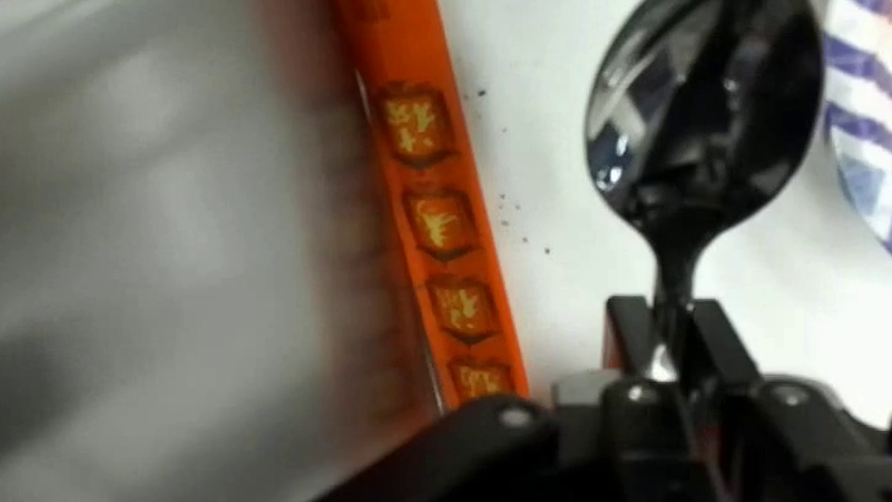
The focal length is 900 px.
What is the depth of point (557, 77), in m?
0.22
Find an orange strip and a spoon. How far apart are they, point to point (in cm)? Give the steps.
Orange strip: pixel (471, 334), depth: about 25.2 cm
Spoon: pixel (705, 98), depth: about 14.4 cm
Difference in the image plane: about 6.2 cm
Depth difference = 25.2 - 14.4 = 10.8 cm
Straight-line distance = sqrt(difference in the image plane^2 + depth difference^2) = sqrt(6.2^2 + 10.8^2) = 12.5 cm
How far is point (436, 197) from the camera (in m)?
0.23
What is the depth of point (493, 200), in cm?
23.8
